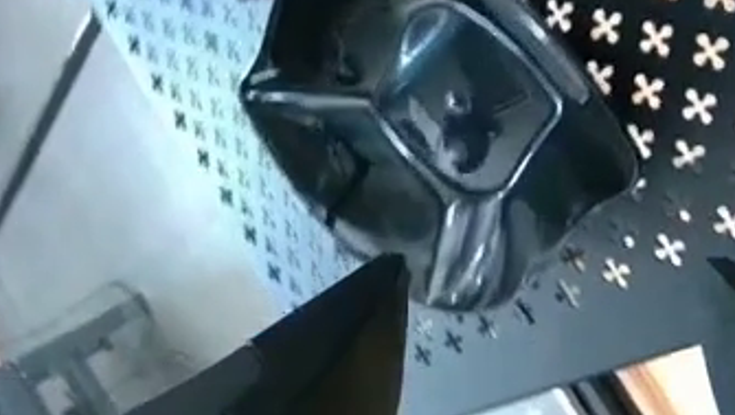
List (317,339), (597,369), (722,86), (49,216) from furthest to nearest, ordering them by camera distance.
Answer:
(49,216), (597,369), (722,86), (317,339)

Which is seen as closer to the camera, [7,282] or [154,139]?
[154,139]

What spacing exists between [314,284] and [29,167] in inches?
120.49

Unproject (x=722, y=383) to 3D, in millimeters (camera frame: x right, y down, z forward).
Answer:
(48, 24, 91)

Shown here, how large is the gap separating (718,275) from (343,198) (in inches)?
4.05

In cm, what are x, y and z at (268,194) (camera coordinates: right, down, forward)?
(-3.1, -0.5, 24.5)

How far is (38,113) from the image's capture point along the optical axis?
2.783 metres

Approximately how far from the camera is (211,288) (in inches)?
94.04

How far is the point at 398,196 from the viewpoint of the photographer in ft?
0.552

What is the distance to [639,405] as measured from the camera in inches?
13.12

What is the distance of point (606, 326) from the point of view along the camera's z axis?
162mm

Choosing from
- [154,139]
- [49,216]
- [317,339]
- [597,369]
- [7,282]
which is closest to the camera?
[317,339]

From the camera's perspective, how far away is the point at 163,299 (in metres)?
2.665

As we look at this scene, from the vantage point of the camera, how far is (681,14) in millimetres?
125

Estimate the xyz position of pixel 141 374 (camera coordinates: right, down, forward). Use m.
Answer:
(-0.836, 0.628, 2.929)

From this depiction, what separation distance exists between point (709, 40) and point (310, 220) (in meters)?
0.140

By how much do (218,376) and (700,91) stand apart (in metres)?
0.104

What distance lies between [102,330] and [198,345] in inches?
17.73

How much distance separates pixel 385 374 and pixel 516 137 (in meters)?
0.069

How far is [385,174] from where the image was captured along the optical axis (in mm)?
169

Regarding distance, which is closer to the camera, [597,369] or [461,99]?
[461,99]

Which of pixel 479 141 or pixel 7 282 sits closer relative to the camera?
pixel 479 141

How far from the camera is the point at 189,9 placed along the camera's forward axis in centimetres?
24.0
